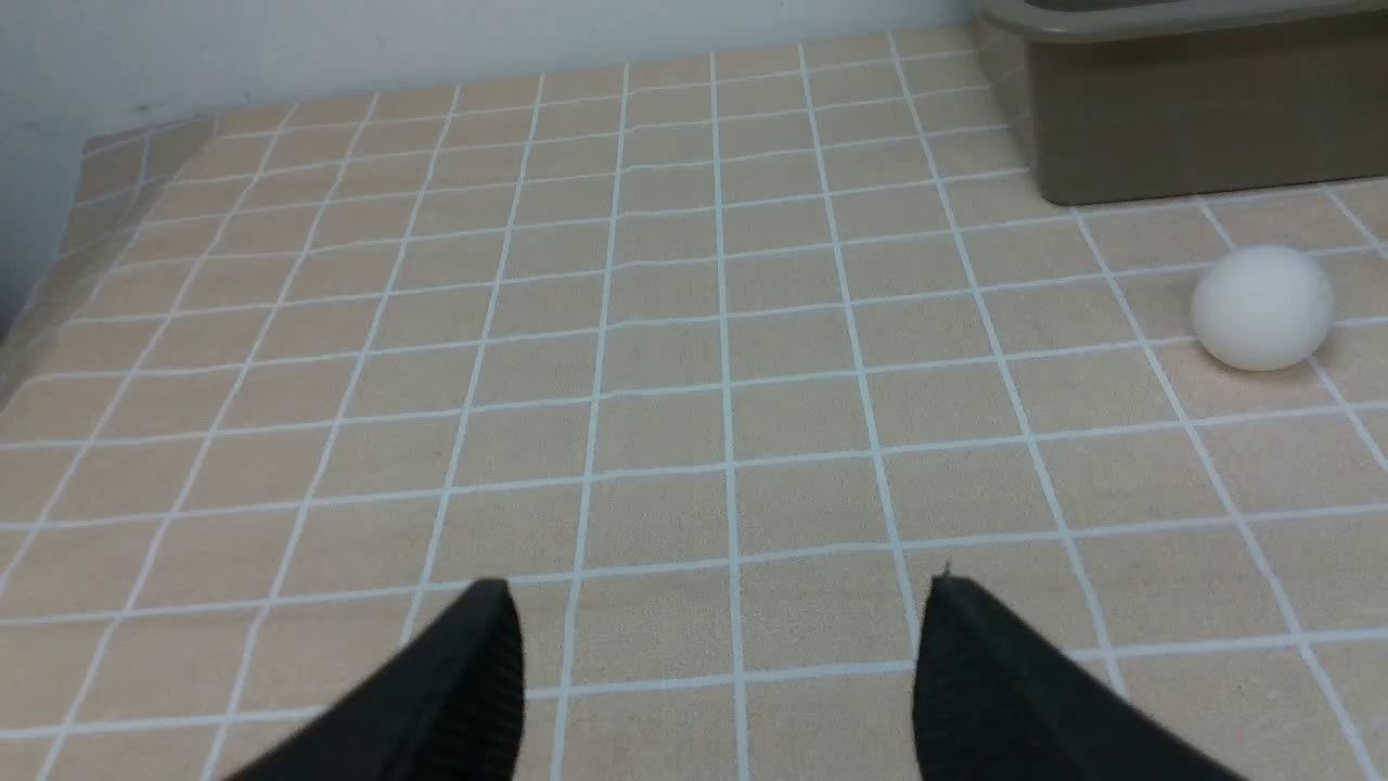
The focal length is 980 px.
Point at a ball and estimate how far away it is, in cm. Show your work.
Position in the image: (1264, 296)
Endpoints: (1262, 245), (1262, 370)
Apparent span = 370 - 245 = 125 px
True span ≈ 3.9 cm
Depth = focal length * true span / apparent span = 980 * 3.9 / 125 = 30.6 cm
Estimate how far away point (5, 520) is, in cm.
32.9
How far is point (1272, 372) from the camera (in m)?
0.319
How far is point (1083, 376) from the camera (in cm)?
31.9
